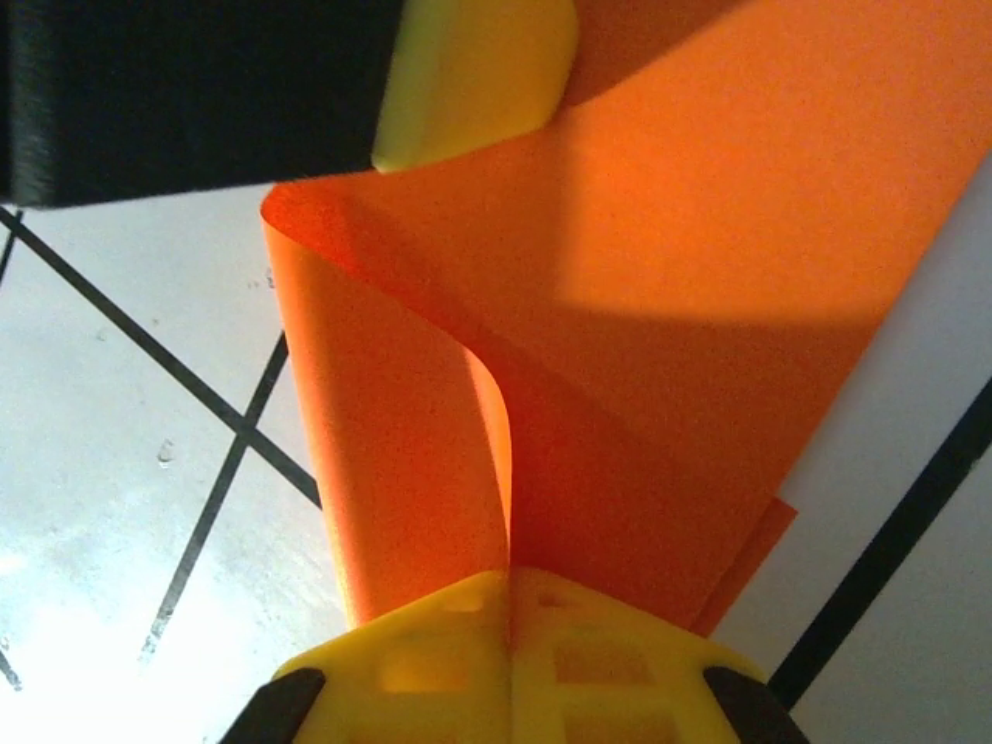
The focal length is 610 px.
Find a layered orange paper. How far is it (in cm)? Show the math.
Location: (577, 337)
Edges: (284, 316), (882, 316)
Size in pixels = 882 - 284 = 598 px
True size ~ 9.5 cm
Depth = focal length * true size / size in pixels = 610 * 9.5 / 598 = 9.7 cm
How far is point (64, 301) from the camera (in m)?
0.151
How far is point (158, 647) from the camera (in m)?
0.134
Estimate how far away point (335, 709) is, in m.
0.058
